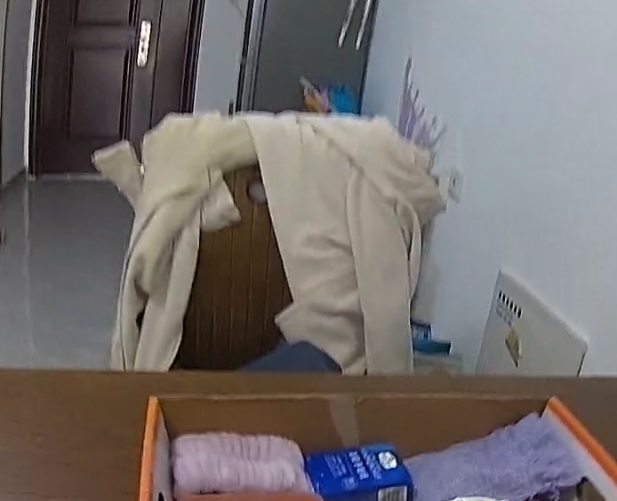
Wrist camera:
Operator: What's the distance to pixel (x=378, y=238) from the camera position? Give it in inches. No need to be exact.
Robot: 45
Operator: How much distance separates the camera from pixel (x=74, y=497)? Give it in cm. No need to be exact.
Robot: 44
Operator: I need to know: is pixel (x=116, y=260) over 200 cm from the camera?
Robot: yes
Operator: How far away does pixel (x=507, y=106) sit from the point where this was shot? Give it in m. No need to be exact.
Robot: 1.64
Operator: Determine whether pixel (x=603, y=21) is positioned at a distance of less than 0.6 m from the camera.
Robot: no
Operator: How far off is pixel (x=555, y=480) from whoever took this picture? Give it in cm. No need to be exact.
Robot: 45
